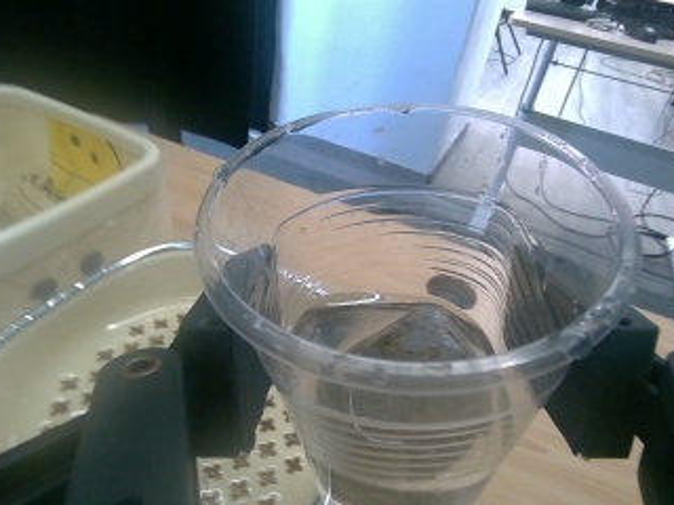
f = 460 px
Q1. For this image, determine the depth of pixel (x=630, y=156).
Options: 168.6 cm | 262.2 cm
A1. 168.6 cm

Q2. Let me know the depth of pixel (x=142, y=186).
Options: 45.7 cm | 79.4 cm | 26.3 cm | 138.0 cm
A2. 26.3 cm

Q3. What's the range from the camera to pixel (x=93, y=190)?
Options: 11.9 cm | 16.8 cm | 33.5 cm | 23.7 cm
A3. 23.7 cm

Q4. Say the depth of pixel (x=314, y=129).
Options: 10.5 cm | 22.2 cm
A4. 10.5 cm

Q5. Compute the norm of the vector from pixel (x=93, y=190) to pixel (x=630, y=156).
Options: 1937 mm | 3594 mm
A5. 1937 mm

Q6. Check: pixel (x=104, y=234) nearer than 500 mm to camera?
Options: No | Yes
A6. Yes

